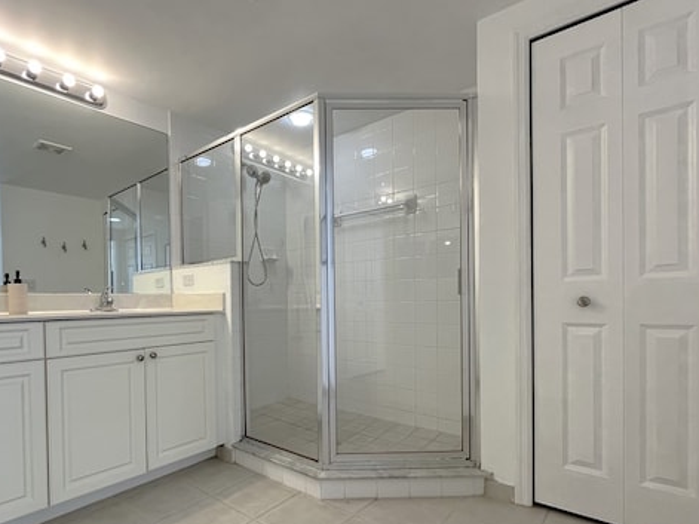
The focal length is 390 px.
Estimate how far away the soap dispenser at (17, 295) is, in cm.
180.3
